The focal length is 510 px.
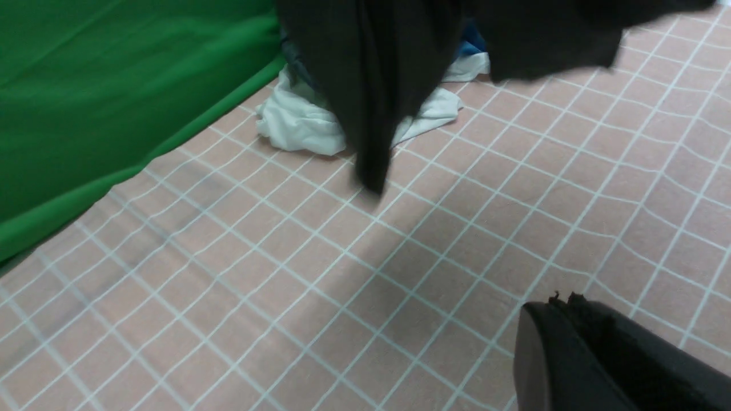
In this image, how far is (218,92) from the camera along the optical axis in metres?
0.648

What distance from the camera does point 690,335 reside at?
399 mm

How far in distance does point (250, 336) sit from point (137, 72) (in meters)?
0.318

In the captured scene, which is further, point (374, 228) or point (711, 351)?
point (374, 228)

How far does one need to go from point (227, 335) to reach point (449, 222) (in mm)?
230

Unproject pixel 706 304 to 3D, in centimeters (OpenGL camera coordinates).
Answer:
(27.0, -7.4, -41.3)

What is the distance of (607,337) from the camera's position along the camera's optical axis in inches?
3.93

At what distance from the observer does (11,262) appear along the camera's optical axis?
1.778 ft

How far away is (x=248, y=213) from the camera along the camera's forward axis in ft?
1.784

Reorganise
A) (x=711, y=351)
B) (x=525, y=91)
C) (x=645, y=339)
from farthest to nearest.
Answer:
(x=525, y=91), (x=711, y=351), (x=645, y=339)

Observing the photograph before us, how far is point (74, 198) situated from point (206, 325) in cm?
23.1

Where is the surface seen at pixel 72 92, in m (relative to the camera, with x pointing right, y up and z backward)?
(-0.295, 0.120, -0.517)

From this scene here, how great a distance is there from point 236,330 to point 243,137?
26.3 cm

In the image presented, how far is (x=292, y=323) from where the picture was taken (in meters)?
0.452

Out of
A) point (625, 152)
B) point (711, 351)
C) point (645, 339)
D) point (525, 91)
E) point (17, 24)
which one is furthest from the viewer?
point (525, 91)

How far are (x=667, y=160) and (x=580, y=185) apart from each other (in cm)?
9.3

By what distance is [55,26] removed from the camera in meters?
0.482

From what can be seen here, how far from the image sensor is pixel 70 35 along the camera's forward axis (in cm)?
49.6

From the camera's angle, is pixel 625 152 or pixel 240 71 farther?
pixel 240 71

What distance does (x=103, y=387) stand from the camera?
1.436 feet

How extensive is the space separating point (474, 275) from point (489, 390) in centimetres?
10.3

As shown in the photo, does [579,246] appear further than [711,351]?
Yes

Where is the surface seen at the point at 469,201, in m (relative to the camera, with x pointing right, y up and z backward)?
(0.102, 0.010, -0.514)
